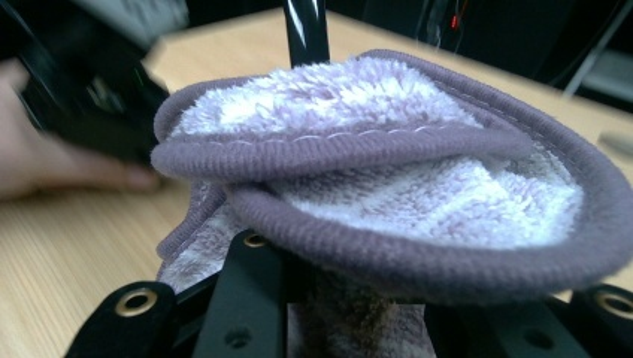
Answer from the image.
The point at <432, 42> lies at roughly 67.0 inches from the camera.
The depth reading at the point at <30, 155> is 7.3 inches.
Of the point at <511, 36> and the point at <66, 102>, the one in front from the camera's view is the point at <66, 102>.
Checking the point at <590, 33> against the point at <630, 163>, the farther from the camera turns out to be the point at <590, 33>.
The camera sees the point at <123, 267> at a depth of 7.9 inches.
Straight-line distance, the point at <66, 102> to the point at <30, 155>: 1.9 inches.
